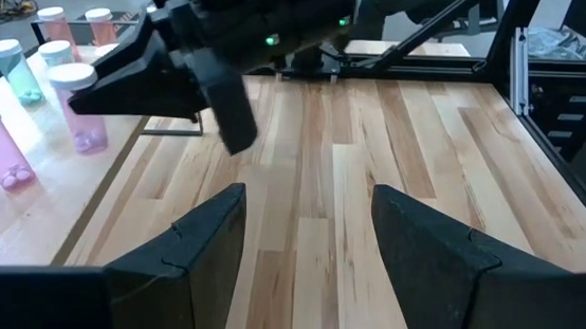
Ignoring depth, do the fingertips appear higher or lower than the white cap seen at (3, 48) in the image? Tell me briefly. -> The fingertips are lower in the image.
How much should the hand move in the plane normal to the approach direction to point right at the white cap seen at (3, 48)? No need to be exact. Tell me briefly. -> It's 28 cm left and 3 cm up.
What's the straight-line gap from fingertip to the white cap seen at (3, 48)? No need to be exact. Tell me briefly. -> The gap is 37 cm.
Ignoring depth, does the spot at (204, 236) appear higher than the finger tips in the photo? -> No.
